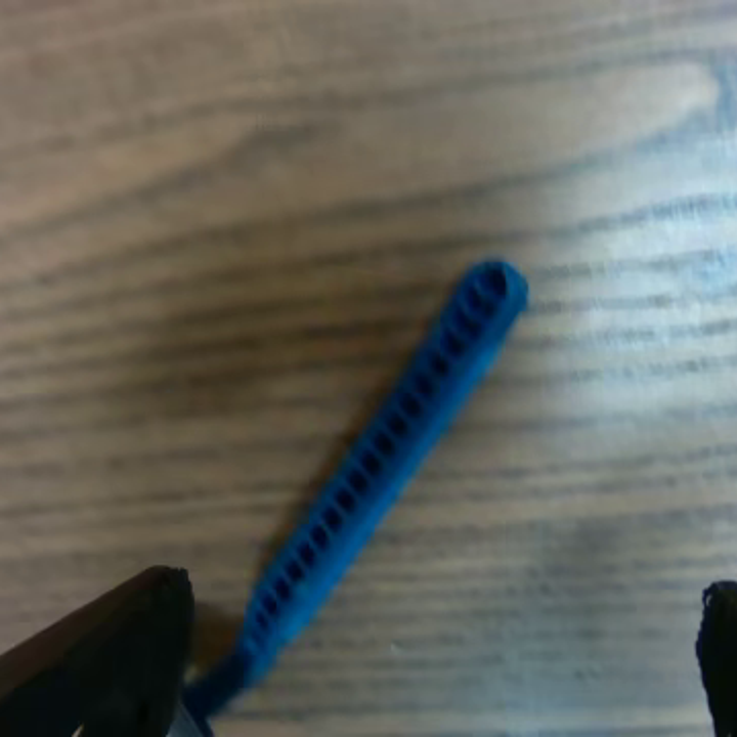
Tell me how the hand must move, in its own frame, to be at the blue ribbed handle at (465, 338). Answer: 0.005 metres to the right, 0.024 metres up, 0.041 metres forward
